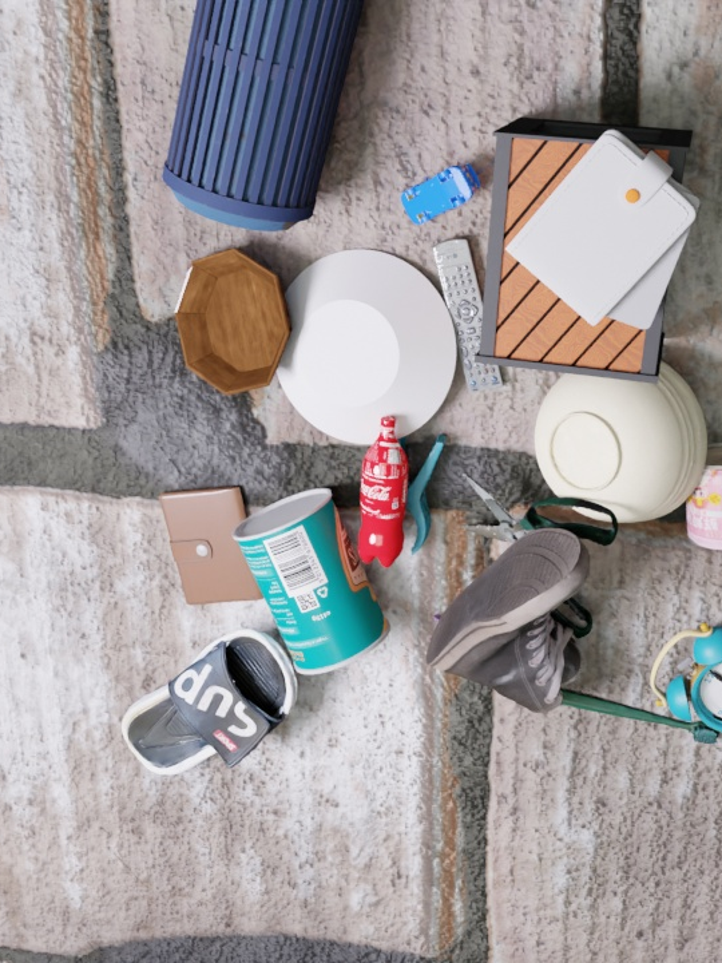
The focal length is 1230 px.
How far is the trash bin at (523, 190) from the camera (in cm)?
96.3
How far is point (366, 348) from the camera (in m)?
1.062
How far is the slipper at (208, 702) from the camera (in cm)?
123.1
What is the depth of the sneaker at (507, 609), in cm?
108.2
